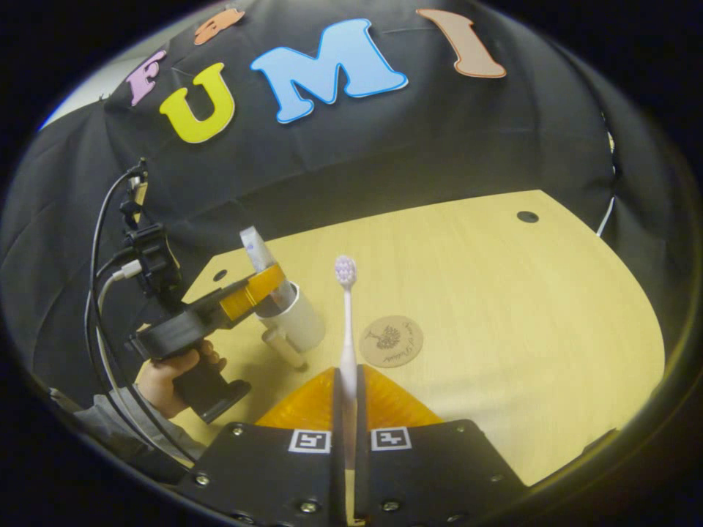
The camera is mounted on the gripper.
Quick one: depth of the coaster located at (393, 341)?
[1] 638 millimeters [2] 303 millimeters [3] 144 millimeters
2
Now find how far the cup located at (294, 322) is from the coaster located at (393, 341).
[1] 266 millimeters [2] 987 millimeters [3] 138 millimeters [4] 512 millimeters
3
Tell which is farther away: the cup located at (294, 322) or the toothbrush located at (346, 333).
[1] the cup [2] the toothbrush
1
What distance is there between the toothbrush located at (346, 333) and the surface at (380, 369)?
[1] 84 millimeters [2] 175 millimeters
2
